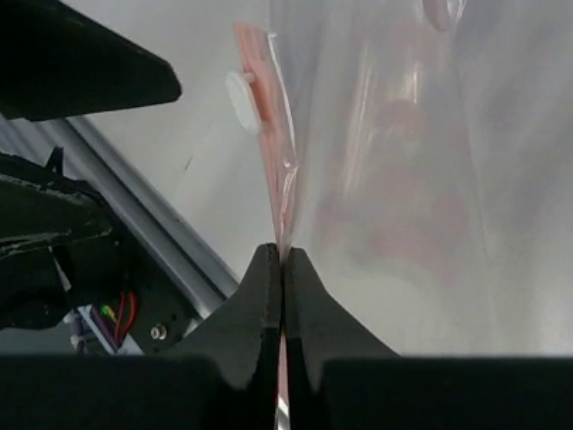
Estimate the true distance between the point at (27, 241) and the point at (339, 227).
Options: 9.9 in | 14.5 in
9.9 in
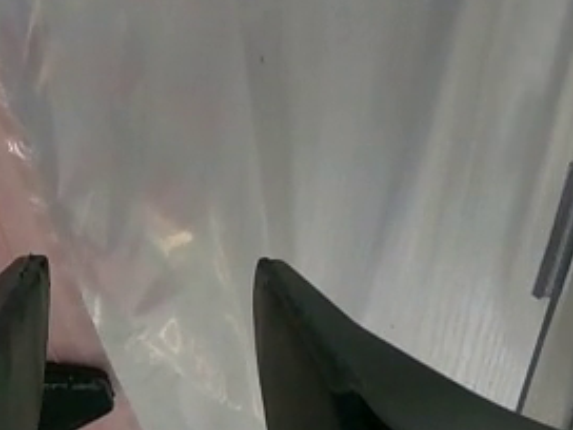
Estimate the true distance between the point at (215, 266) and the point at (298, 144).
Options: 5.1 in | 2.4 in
2.4 in
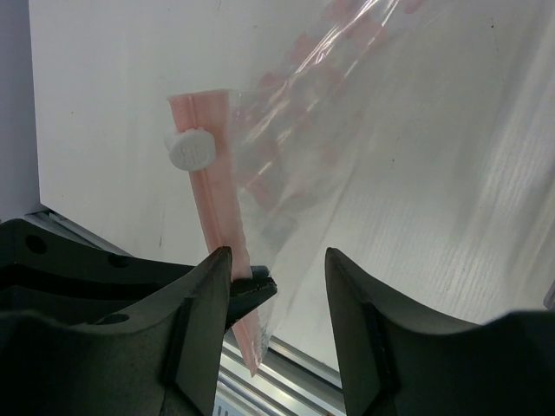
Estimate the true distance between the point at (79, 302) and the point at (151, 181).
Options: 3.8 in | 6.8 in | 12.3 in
12.3 in
